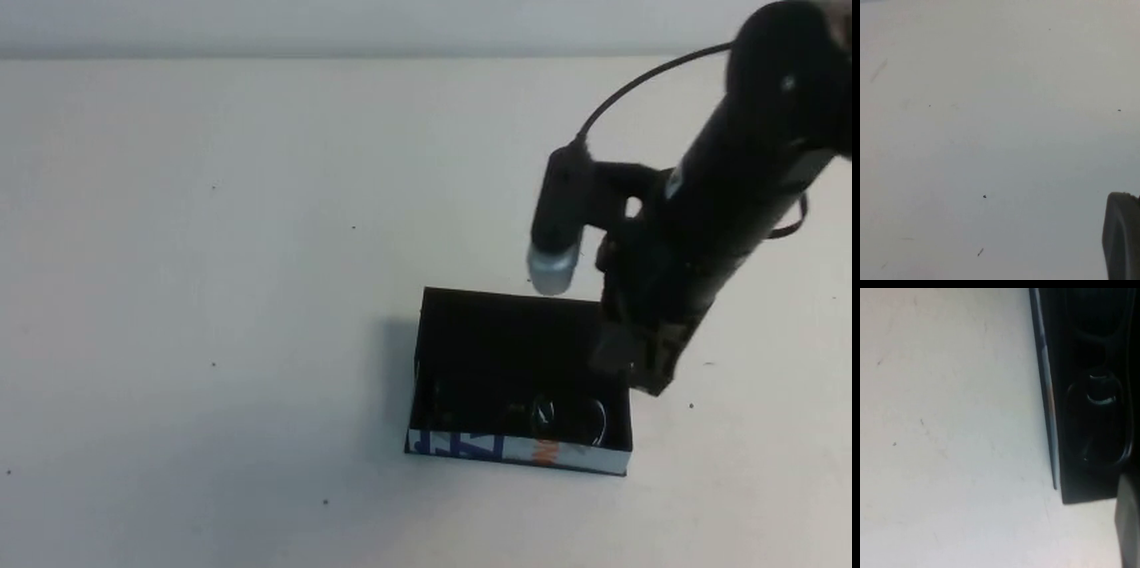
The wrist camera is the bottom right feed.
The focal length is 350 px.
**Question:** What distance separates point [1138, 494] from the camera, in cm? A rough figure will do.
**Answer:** 9

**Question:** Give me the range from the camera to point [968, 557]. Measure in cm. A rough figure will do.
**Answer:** 25

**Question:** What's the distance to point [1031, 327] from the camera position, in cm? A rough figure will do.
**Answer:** 23

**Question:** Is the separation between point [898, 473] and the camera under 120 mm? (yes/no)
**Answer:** No

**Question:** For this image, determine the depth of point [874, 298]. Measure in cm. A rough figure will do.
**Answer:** 23

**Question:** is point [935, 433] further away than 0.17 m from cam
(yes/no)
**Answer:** Yes

